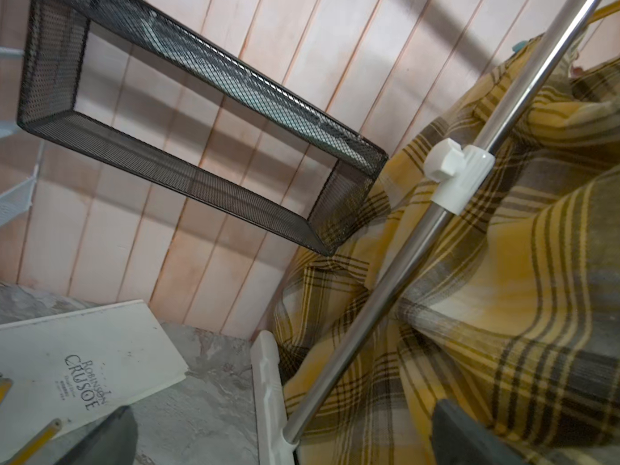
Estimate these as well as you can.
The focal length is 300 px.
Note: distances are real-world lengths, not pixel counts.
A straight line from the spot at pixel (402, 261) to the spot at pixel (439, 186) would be 7.0 centimeters long.
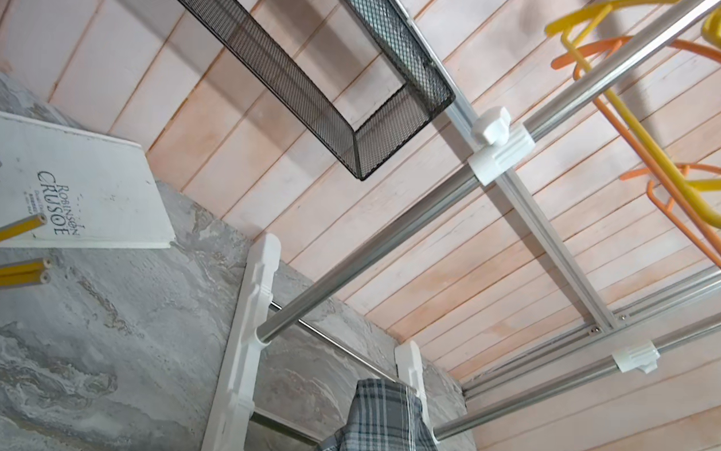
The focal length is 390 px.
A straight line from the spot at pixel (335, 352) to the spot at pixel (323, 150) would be 30.8 centimeters long.
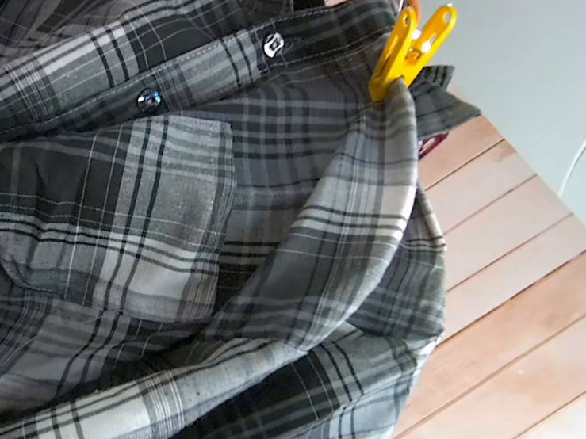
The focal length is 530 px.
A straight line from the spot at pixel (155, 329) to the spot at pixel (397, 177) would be 14.0 centimeters long.
